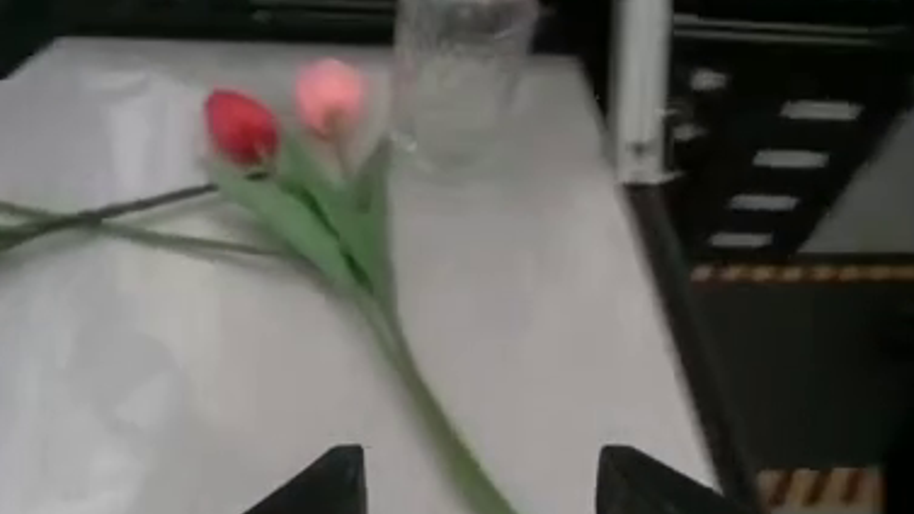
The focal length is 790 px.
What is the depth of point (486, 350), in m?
0.346
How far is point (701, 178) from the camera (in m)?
0.568
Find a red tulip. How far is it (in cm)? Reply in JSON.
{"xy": [243, 124], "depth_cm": 38.6}
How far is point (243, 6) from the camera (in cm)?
45.3
